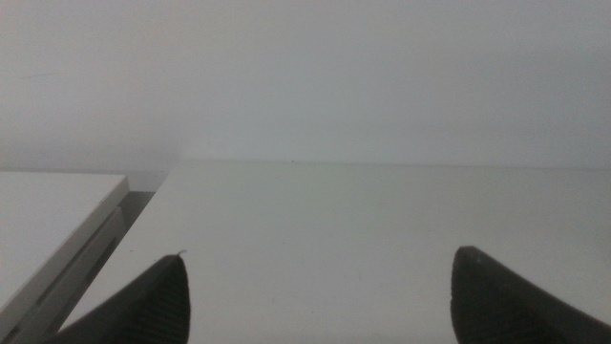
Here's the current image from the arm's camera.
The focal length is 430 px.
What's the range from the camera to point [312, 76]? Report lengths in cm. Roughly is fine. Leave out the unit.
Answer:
62
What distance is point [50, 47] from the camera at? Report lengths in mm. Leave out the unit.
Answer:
610
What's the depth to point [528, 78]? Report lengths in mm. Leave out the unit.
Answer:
618
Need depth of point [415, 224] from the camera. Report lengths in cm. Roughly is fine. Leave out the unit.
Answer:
53
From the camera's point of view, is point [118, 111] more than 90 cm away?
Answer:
no
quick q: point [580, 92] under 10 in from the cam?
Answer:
no
